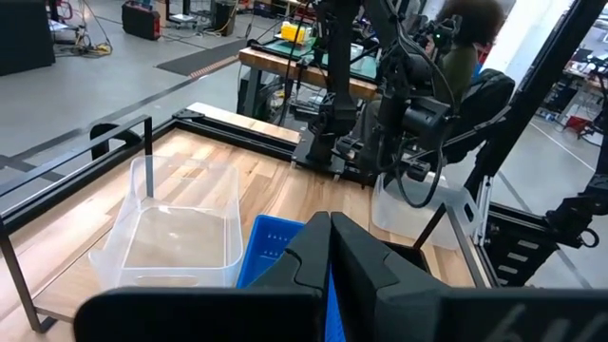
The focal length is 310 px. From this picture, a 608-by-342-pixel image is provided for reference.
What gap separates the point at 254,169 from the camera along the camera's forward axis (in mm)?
678

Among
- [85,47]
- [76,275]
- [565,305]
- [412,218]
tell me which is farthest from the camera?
[85,47]

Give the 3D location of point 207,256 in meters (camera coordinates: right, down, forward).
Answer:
(-0.128, 0.109, 0.400)

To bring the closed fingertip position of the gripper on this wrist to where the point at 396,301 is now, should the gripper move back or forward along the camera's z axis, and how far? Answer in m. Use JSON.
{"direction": "back", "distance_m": 0.057}

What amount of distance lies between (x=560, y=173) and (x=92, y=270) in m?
4.33

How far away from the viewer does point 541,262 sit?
73.5cm

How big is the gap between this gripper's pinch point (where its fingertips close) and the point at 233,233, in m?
0.36

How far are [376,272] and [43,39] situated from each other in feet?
12.31

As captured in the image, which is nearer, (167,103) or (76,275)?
(76,275)

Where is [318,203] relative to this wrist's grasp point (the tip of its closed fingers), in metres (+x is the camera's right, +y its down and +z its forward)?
(0.016, 0.042, 0.517)

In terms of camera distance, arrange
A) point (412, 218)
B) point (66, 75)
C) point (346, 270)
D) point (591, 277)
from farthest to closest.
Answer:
point (66, 75)
point (591, 277)
point (412, 218)
point (346, 270)

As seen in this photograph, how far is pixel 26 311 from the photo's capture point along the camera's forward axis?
1.000 feet

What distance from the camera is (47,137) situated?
6.530 ft

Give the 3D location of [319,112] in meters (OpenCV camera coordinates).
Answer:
(0.031, -0.137, 0.690)

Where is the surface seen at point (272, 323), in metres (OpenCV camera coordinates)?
(-0.004, 0.017, 0.035)

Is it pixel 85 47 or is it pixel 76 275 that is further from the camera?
pixel 85 47

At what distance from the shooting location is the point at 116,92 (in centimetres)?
272.0

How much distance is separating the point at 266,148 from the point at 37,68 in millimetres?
3208

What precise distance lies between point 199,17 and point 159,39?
1061 millimetres

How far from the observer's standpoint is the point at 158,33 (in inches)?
168.74

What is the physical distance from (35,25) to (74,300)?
3.40 meters

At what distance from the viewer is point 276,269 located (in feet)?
0.21

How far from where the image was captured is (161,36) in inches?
178.17

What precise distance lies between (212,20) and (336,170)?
530.8 centimetres

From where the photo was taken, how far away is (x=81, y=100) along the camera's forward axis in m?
2.49

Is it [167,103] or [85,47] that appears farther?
[85,47]

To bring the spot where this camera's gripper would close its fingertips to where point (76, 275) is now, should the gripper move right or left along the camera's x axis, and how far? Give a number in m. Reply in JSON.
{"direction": "left", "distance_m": 0.263}
